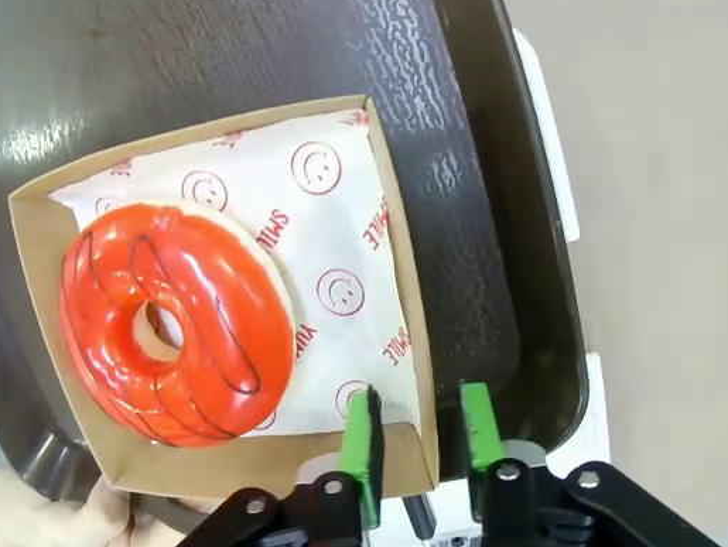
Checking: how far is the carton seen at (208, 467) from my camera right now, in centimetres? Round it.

20 cm

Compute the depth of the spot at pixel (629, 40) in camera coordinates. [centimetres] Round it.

34 cm

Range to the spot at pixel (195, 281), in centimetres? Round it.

15 cm

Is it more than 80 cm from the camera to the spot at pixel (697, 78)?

no

